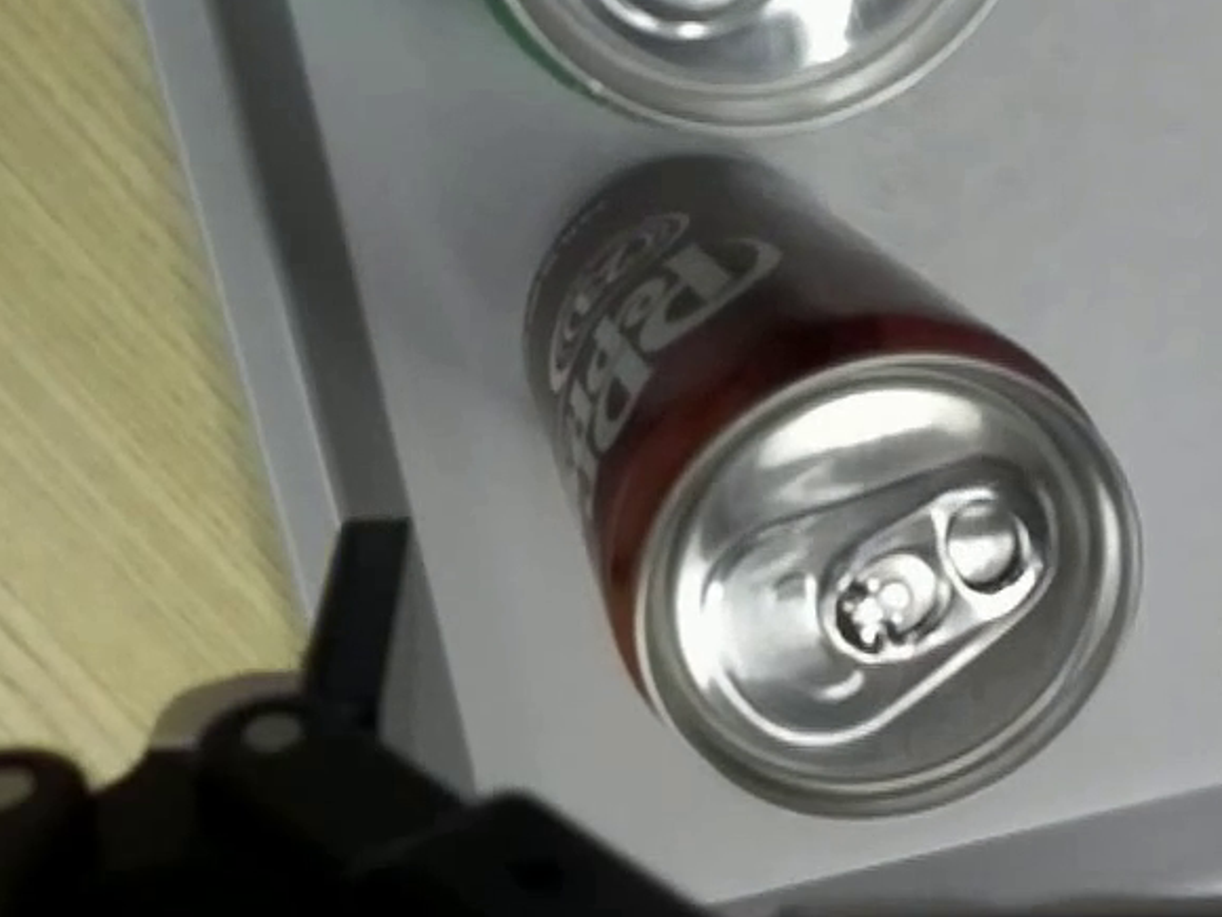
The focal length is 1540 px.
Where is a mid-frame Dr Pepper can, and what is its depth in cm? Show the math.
Position in the image: (839, 464)
Endpoints: (652, 703), (945, 296)
Apparent span = sqrt((945 - 652)^2 + (703 - 296)^2) = 501 px
Real span ≈ 5.6 cm
Depth = focal length * real span / apparent span = 1540 * 5.6 / 501 = 17.2 cm
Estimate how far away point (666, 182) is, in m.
0.237
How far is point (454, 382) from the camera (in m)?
0.260
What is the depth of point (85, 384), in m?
0.256
